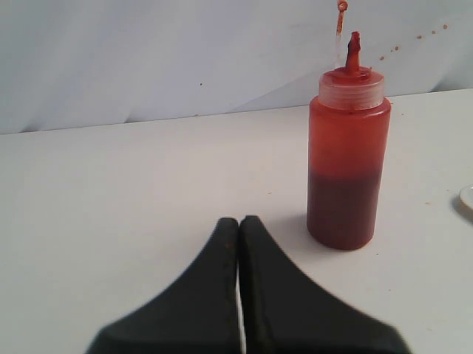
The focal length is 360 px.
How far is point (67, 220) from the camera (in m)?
0.447
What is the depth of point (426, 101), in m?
0.677
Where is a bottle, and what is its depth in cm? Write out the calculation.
Pixel: (350, 110)
Edge pixels: (309, 136), (385, 145)
Apparent size = √((385 − 309)² + (145 − 136)²) = 77 px
True size ≈ 6.6 cm
Distance = focal length × true size / apparent size = 360 × 6.6 / 77 = 30.9 cm
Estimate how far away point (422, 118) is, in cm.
61.8
